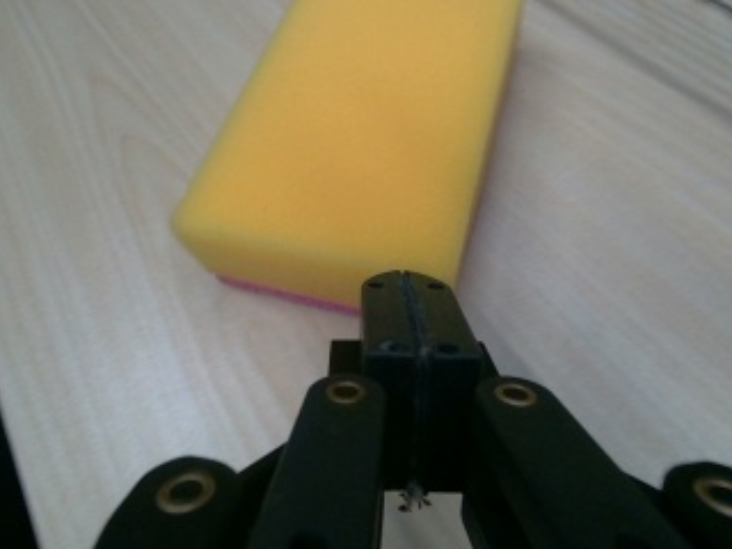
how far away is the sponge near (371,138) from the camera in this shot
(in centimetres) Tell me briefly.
The sponge near (371,138) lies at roughly 12.6 centimetres from the camera.
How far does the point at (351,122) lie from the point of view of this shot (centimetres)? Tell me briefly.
The distance between the lens and the point at (351,122) is 12.9 centimetres.
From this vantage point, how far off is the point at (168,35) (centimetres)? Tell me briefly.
The point at (168,35) lies at roughly 20.2 centimetres from the camera.
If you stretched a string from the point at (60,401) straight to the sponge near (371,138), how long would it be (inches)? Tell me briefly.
Straight-line distance, the point at (60,401) to the sponge near (371,138): 4.4 inches.
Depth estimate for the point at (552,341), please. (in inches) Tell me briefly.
Seen from the camera, the point at (552,341) lies at a depth of 5.0 inches.
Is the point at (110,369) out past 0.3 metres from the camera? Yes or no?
No.
